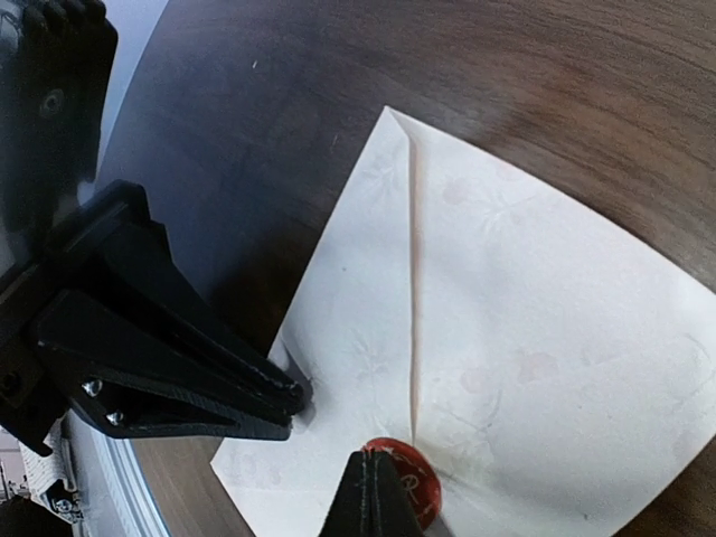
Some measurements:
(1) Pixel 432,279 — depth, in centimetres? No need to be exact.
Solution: 9
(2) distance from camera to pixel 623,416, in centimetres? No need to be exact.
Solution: 6
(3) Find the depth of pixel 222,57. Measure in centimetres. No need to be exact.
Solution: 20
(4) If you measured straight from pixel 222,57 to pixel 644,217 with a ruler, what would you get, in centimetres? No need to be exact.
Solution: 23
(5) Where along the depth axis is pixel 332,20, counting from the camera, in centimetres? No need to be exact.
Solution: 13
